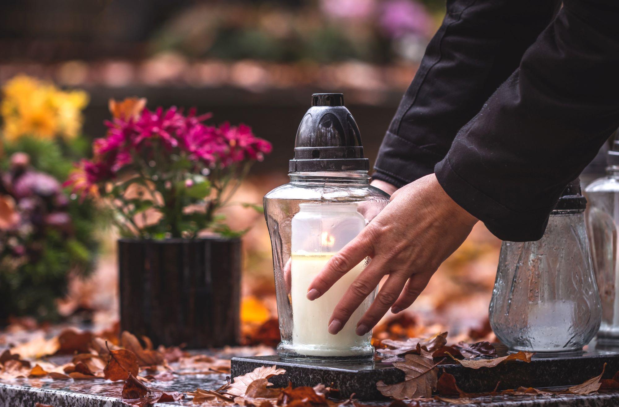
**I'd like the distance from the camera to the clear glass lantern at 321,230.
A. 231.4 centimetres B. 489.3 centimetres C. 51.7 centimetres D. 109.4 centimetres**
D. 109.4 centimetres

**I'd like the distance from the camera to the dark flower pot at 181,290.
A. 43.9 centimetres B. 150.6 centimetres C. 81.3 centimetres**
B. 150.6 centimetres

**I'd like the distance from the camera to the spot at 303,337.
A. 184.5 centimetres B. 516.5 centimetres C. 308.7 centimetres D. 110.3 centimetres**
D. 110.3 centimetres

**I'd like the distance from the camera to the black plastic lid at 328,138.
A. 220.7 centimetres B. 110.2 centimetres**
B. 110.2 centimetres

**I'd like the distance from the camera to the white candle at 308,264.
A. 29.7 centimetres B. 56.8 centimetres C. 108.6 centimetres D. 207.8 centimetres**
C. 108.6 centimetres

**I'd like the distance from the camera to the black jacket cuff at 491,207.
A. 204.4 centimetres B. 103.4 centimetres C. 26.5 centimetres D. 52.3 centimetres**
B. 103.4 centimetres

